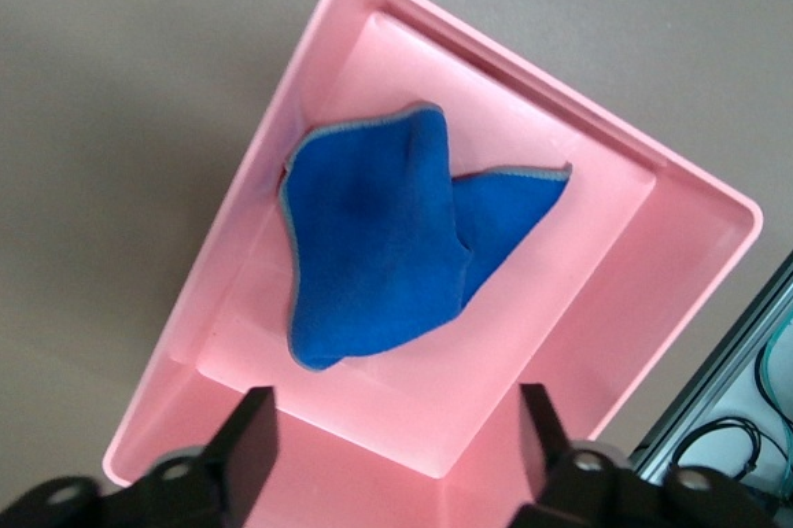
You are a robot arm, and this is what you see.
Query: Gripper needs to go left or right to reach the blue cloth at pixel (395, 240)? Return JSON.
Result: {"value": "left"}
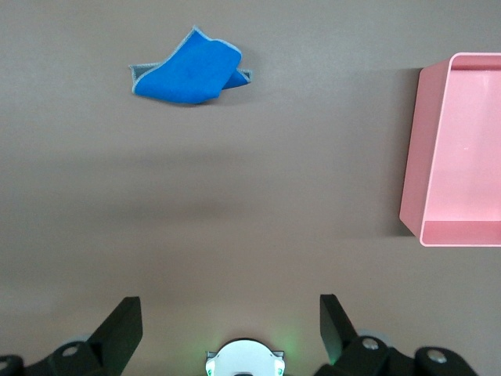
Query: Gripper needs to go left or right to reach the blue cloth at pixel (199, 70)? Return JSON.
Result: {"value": "left"}
